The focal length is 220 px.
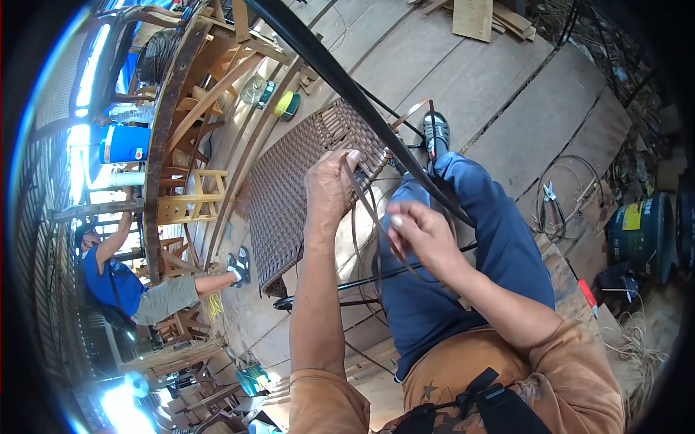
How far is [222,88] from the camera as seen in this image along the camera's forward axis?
2.400ft

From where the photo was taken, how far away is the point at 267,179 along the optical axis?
0.520 m

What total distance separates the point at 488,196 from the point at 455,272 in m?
0.259

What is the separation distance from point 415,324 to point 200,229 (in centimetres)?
235.9

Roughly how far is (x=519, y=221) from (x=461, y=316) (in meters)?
0.236

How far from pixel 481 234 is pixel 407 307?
0.752 feet

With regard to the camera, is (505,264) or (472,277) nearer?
(472,277)

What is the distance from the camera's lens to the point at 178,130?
2.267 ft

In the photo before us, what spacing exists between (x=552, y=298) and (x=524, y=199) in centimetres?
43.9

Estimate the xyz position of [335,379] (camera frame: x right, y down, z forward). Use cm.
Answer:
(-2.6, 21.3, 25.0)

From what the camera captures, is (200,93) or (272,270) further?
(200,93)

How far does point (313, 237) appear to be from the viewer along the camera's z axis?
0.965ft

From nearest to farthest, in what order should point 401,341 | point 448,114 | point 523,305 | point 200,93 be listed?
point 523,305, point 401,341, point 448,114, point 200,93

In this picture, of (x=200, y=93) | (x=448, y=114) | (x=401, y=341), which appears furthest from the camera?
(x=200, y=93)

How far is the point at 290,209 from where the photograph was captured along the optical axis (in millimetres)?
420

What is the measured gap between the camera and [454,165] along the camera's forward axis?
0.592 m

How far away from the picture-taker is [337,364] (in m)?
0.276

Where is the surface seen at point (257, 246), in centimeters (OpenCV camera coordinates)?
(-22.3, 5.2, 48.0)

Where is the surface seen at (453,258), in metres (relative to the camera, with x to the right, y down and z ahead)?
(0.123, 0.043, 0.255)

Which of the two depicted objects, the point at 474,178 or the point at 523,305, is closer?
the point at 523,305

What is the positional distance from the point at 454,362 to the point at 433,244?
0.689 feet

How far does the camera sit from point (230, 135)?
1507 mm

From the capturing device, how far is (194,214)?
1330 mm
